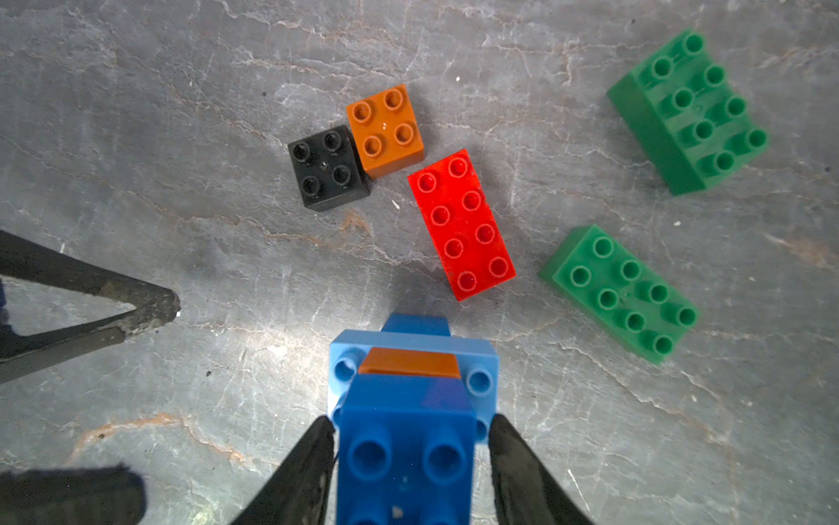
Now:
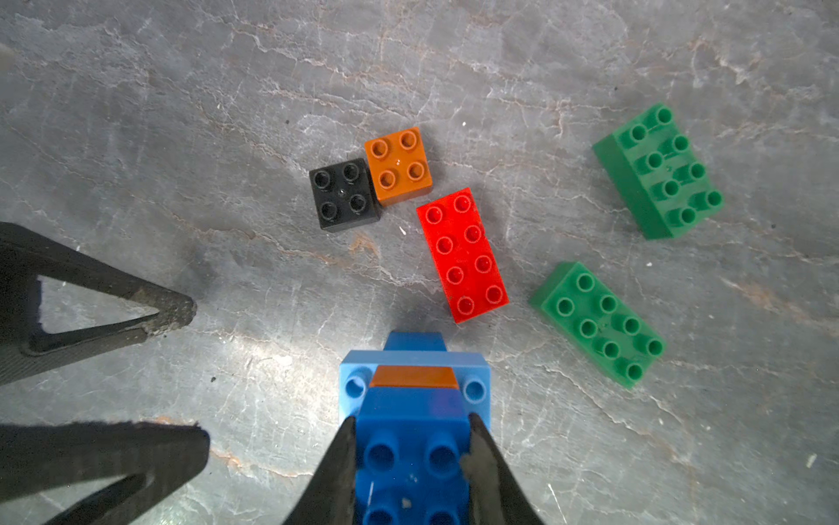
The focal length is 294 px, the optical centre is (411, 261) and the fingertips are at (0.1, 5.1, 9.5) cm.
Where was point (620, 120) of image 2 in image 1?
[639, 58]
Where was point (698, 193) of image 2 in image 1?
[736, 134]
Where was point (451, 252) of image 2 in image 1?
[448, 223]
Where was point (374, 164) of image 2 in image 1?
[357, 130]
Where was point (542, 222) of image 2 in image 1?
[551, 183]
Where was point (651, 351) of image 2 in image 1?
[682, 322]
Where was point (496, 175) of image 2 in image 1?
[496, 134]
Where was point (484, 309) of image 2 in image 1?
[488, 283]
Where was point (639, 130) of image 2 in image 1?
[662, 64]
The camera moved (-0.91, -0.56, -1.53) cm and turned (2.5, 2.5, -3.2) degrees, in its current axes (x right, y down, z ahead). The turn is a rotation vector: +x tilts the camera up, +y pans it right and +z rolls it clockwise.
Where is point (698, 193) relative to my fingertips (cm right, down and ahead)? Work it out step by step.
Same point in image 1: (736, 134)
Lens distortion: small, but non-square pixels can throw off triangulation
Depth by eye ≈ 15.8 cm
Right of the camera ≈ 15.5 cm
Down from the camera ≈ -3.4 cm
From the fingertips = (right, down, depth) - fingertips = (15.5, -3.4, 15.8) - (0.1, 5.1, 9.5) = (15.4, -8.5, 6.3) cm
Would closing now pinch that exact spot? no
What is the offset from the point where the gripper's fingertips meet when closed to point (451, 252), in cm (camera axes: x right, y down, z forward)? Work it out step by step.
Same point in image 1: (448, 223)
Lens distortion: small
Without the rotation = (448, 223) rotated by (-2.5, -2.5, 3.2) degrees = (437, 238)
Shift in x = 437 - 451 = -14 px
Pixels from centre = 437 - 411 = 26 px
Depth = (focal length * move right - pixels from centre * move ahead) / shift = (294 * (-0.91) - 26 * (-1.53)) / (-14) = (-267.54 - (-39.78)) / (-14) = -227.76 / (-14) = 16.3 cm
Right of the camera = (x - centre x) * depth / focal length = (451 - 411) * 16.3 / 294 = 2.2 cm
Down from the camera = (y - centre y) * depth / focal length = (252 - 261) * 16.3 / 294 = -0.5 cm
From the fingertips = (right, down, depth) - fingertips = (2.2, -0.5, 16.3) - (0.1, 5.1, 9.5) = (2.1, -5.6, 6.8) cm
Would closing now pinch that exact spot? no
